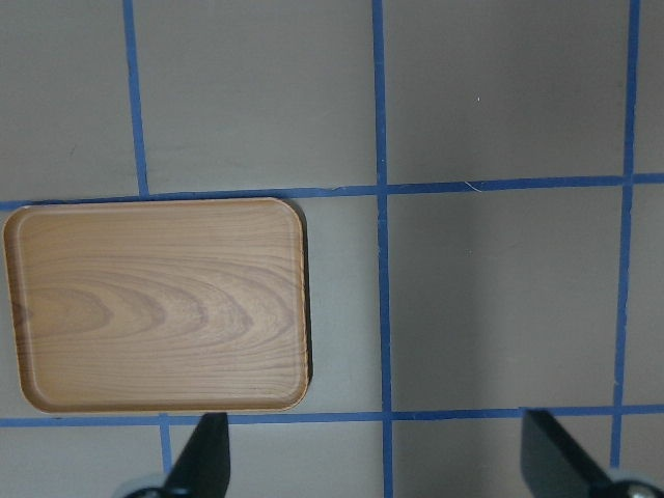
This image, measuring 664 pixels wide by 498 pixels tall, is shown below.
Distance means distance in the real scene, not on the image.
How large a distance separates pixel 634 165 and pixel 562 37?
0.466 feet

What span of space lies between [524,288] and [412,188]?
0.154 metres

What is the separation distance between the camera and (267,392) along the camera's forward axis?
513mm

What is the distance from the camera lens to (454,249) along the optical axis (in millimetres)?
490

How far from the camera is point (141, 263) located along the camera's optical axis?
500mm

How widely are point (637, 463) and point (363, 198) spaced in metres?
0.405

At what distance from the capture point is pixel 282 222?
1.603ft

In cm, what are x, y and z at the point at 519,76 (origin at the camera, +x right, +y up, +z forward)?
(17.2, 16.5, 46.5)

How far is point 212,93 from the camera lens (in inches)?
18.76

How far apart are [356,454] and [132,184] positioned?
369mm

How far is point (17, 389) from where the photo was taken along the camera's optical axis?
0.522 metres

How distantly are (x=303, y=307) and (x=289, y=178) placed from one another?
5.18 inches

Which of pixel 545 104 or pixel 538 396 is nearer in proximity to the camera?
pixel 545 104

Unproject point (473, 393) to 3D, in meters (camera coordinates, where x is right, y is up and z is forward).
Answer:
(0.140, -0.153, 0.510)

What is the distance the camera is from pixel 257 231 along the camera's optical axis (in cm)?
49.1

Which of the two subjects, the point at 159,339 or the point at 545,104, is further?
the point at 159,339

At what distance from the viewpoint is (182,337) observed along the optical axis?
509 mm

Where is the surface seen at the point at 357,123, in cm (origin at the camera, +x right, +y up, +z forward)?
(1.7, 12.2, 47.7)

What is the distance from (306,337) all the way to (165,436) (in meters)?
0.192

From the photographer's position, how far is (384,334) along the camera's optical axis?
0.505 m

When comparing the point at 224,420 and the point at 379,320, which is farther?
the point at 379,320
